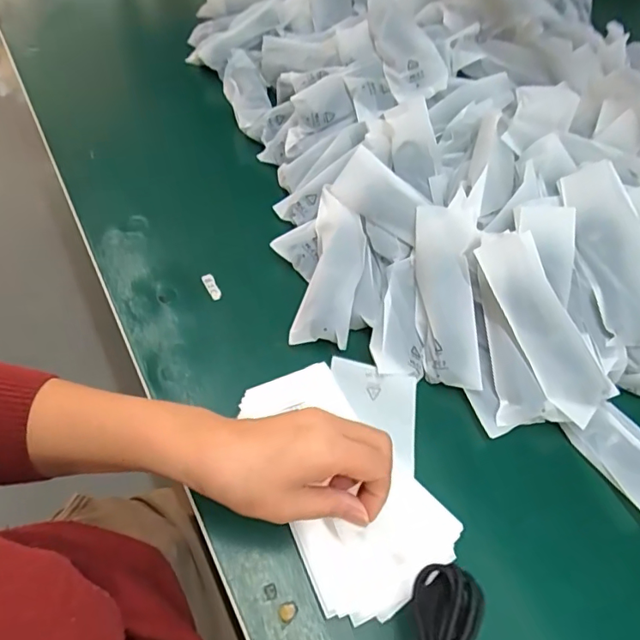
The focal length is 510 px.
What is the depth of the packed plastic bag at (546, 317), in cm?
39.5
